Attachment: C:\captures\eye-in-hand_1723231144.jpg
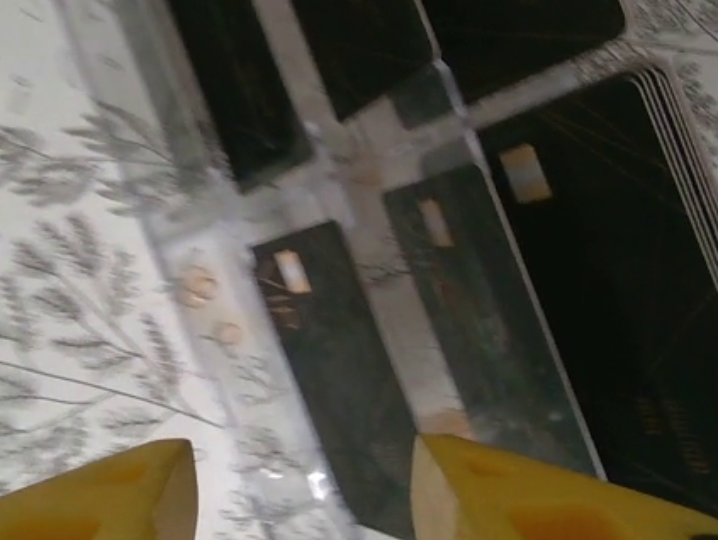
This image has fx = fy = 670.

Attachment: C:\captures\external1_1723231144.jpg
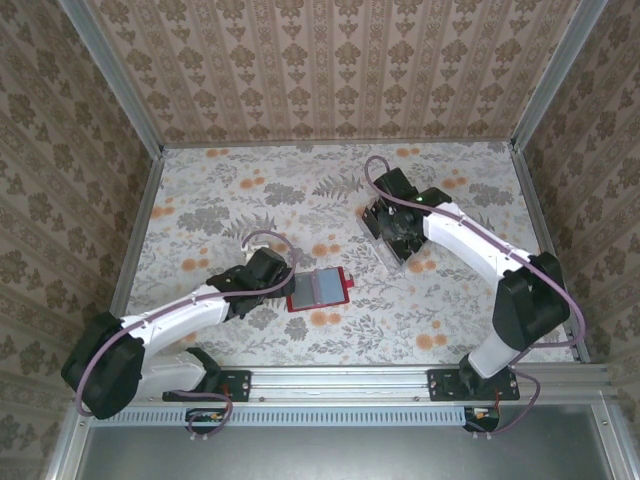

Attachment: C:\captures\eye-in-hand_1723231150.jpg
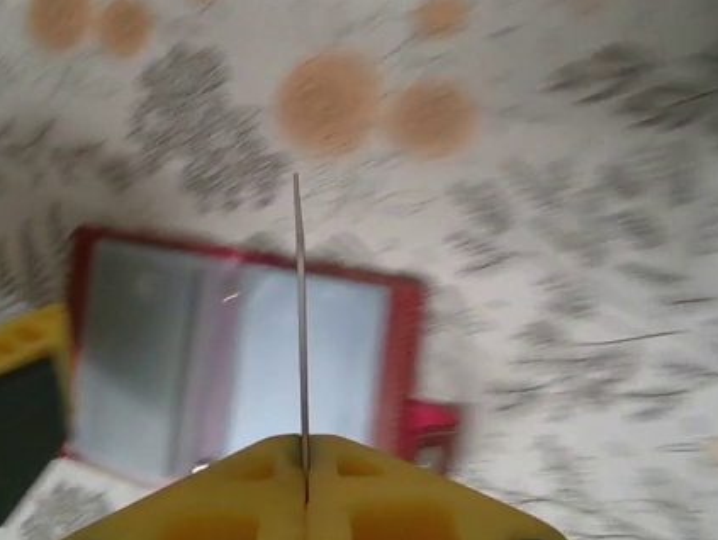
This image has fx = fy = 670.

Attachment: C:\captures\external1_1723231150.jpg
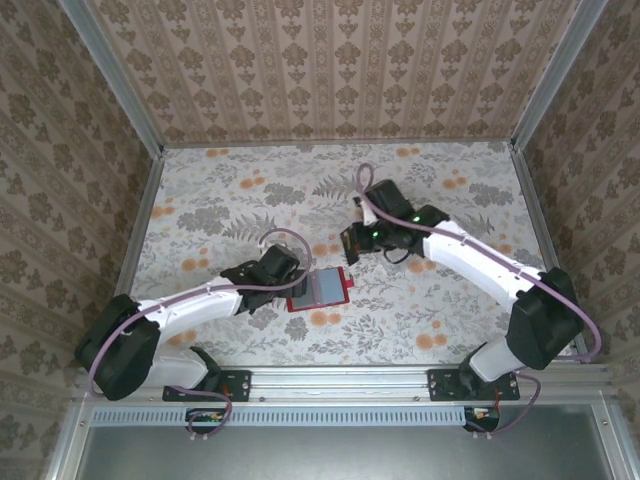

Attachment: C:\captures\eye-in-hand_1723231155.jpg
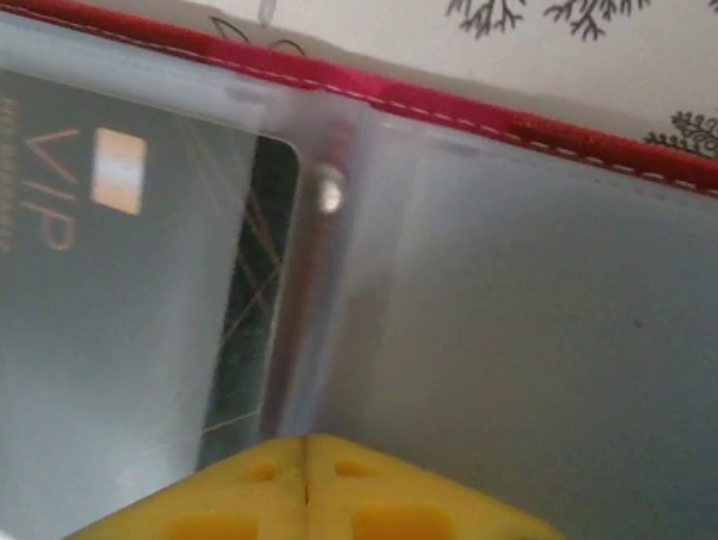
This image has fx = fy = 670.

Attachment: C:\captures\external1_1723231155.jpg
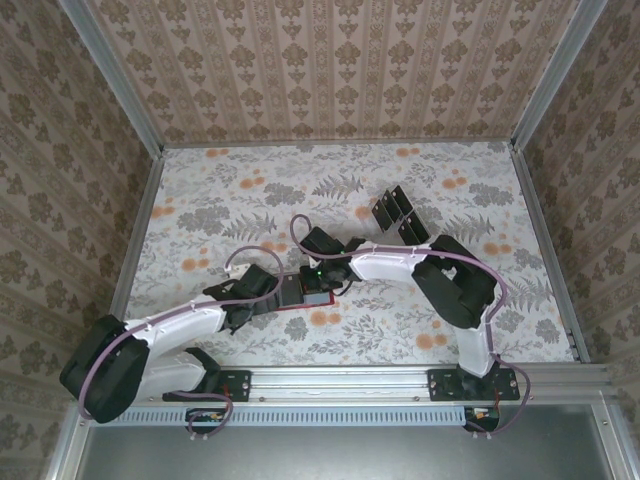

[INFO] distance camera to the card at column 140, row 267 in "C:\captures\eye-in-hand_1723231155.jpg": 10.3 centimeters
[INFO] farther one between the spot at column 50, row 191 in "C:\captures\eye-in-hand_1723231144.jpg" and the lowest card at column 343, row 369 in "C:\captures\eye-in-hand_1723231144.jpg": the spot at column 50, row 191 in "C:\captures\eye-in-hand_1723231144.jpg"
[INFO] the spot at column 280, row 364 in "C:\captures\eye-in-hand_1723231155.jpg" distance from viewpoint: 9.9 centimeters
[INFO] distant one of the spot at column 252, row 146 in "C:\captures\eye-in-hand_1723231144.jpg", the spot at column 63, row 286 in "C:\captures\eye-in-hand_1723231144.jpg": the spot at column 63, row 286 in "C:\captures\eye-in-hand_1723231144.jpg"
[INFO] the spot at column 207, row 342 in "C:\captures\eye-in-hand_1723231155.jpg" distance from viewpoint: 10.2 centimeters
